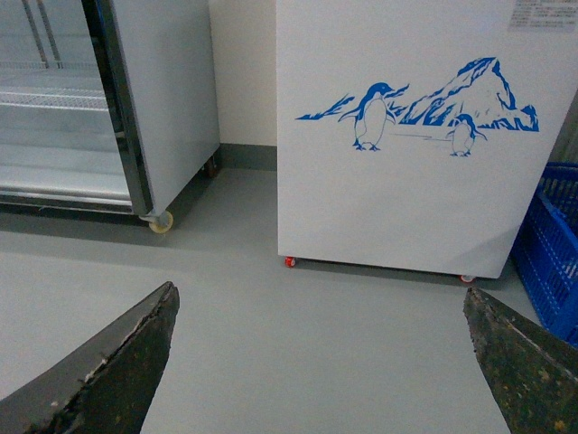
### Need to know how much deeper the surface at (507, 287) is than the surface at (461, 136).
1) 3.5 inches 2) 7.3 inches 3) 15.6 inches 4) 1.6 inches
2

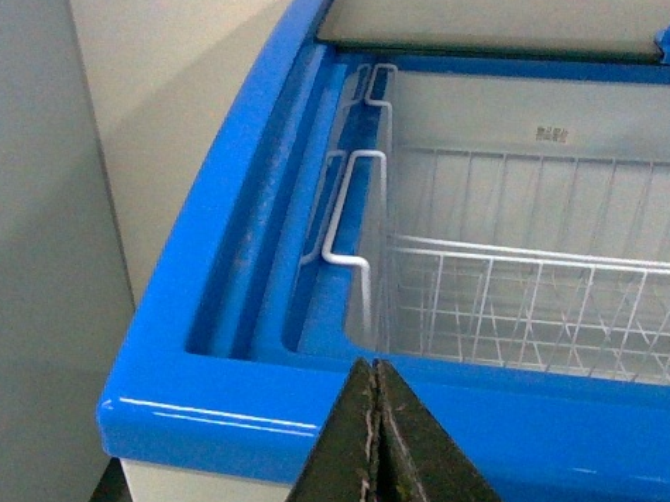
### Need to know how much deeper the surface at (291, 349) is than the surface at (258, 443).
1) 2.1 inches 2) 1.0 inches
1

